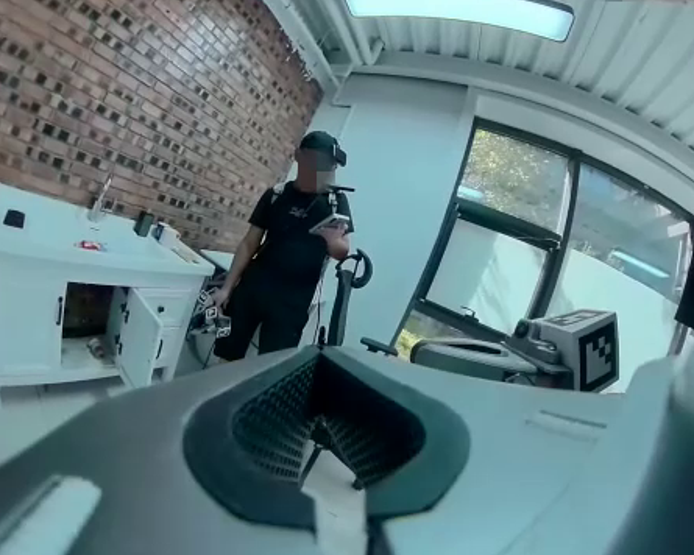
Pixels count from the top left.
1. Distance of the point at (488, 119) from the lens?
about 1.7 m
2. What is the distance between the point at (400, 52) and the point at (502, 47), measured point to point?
about 0.9 m
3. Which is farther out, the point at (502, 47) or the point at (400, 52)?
the point at (400, 52)
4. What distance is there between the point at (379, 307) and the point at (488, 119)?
about 1.9 m
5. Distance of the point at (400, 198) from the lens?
about 1.6 m
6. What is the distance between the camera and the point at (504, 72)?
about 1.3 m
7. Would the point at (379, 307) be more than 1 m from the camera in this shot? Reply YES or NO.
YES
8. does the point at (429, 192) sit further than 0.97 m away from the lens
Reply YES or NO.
YES
